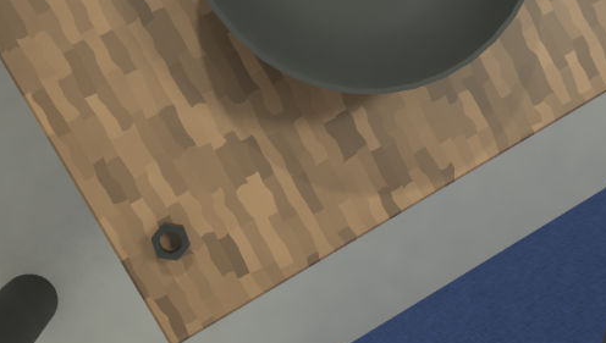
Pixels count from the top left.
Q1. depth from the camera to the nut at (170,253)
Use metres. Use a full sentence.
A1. Along the camera's viewing axis, the nut at (170,253) is 0.376 m out.

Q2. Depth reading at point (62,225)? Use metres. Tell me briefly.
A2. The depth at point (62,225) is 1.060 m.

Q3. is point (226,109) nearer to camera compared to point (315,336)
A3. yep

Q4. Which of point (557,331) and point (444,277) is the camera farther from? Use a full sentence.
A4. Comparing point (444,277) and point (557,331), the more distant object is point (444,277).

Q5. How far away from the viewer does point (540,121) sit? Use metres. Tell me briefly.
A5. Point (540,121) lies at roughly 0.420 m from the camera.

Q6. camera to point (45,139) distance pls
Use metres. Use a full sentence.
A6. From where the picture was taken, point (45,139) is about 1.047 m away.

